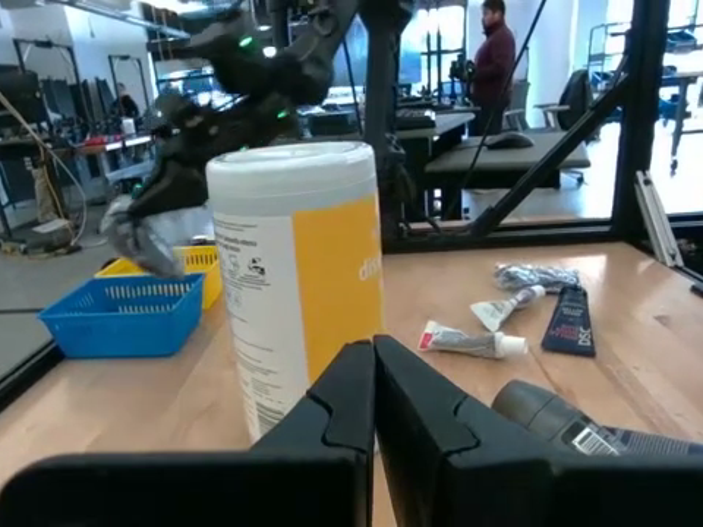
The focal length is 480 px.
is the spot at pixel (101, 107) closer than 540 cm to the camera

yep

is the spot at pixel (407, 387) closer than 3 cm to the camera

nope

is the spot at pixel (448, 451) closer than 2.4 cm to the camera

nope

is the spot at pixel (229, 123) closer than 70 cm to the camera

yep

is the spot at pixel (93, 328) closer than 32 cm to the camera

nope

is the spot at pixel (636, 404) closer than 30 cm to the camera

nope

